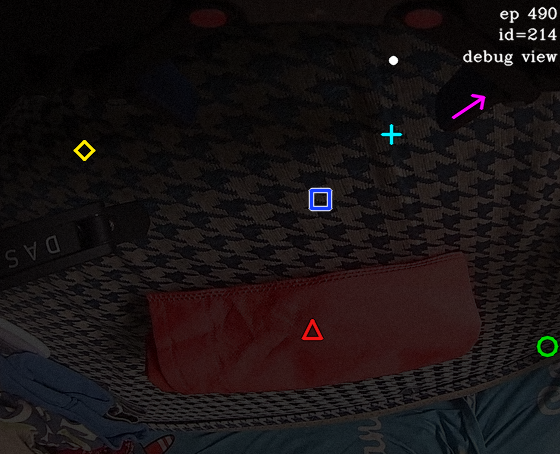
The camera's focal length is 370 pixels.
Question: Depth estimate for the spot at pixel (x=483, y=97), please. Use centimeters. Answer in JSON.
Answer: {"result_cm": 9.2}

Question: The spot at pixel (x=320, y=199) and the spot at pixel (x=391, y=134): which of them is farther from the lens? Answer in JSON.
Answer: {"result": "spot at pixel (x=320, y=199)"}

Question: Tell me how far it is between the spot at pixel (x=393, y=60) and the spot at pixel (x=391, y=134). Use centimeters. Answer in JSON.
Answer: {"result_cm": 4.0}

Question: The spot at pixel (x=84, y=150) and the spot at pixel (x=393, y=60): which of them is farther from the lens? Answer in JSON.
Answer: {"result": "spot at pixel (x=84, y=150)"}

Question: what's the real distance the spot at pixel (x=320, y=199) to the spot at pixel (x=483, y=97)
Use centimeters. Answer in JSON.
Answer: {"result_cm": 12.5}

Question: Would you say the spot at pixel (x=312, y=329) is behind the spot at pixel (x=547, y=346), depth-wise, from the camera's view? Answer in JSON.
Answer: {"result": false}

